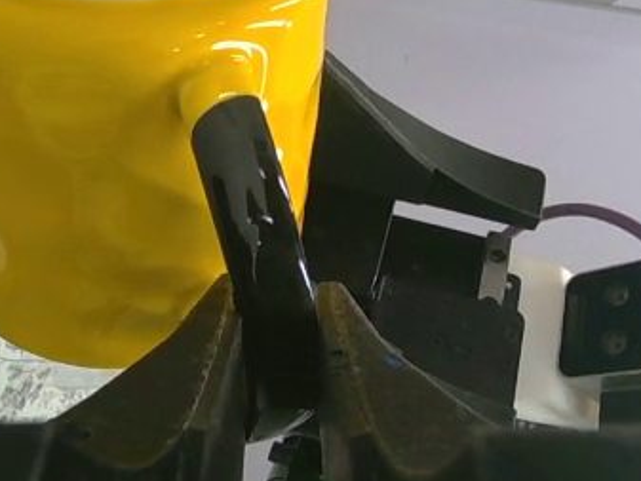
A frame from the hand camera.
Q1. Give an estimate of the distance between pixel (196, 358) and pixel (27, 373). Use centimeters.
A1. 46.4 cm

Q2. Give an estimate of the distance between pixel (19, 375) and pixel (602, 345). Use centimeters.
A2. 39.5 cm

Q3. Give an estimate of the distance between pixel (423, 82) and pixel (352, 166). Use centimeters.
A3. 65.3 cm

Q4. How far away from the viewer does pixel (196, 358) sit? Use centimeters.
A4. 9.8 cm

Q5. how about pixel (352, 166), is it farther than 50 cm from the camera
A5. no

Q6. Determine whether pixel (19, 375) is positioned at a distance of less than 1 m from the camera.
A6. yes

